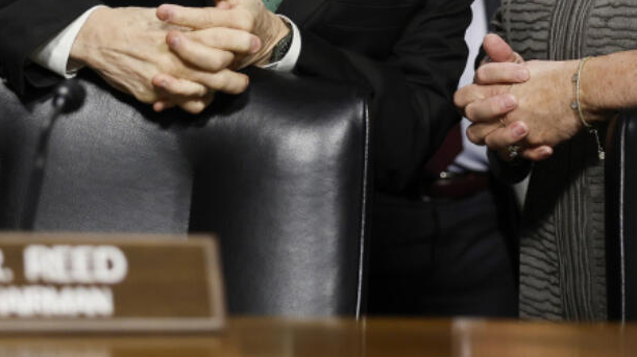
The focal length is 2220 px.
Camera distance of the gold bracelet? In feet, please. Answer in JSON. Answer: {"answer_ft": 7.4}
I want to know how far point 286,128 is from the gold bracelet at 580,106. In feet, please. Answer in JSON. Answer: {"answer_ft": 1.2}
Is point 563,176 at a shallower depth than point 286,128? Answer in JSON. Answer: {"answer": false}
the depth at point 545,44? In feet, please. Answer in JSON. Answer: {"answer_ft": 7.9}
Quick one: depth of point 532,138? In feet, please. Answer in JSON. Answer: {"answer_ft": 7.5}
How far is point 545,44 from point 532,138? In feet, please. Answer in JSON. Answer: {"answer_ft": 0.5}
